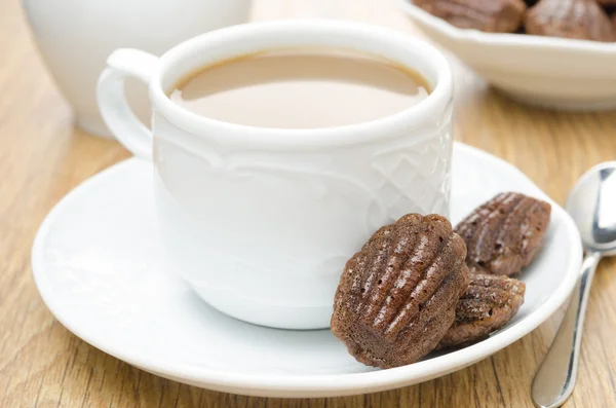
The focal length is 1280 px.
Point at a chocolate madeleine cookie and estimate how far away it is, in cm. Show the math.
Location: (401, 292)
Edges: (358, 360), (447, 220)
Size in pixels = sqrt((447 - 358)**2 + (360 - 220)**2) = 166 px
Actual size ~ 4.1 cm
Distance from the camera = focal length * actual size / size in pixels = 1280 * 4.1 / 166 = 31.6 cm
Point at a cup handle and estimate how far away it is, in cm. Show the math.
Location: (119, 102)
Edges: (122, 48), (132, 153)
Size in pixels = sqrt((132 - 122)**2 + (153 - 48)**2) = 105 px
Actual size ~ 3.2 cm
Distance from the camera = focal length * actual size / size in pixels = 1280 * 3.2 / 105 = 39.0 cm
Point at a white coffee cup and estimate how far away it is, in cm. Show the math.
Location: (279, 177)
Edges: (156, 183), (449, 158)
Size in pixels = sqrt((449 - 156)**2 + (183 - 158)**2) = 294 px
Actual size ~ 7.6 cm
Distance from the camera = focal length * actual size / size in pixels = 1280 * 7.6 / 294 = 33.1 cm
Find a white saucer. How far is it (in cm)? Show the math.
Location: (221, 345)
Edges: (40, 292), (566, 296)
Size in pixels = sqrt((566 - 40)**2 + (296 - 292)**2) = 526 px
Actual size ~ 14.4 cm
Distance from the camera = focal length * actual size / size in pixels = 1280 * 14.4 / 526 = 35.0 cm
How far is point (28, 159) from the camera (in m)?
0.474
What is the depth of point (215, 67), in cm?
37.4
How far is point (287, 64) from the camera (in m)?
0.375
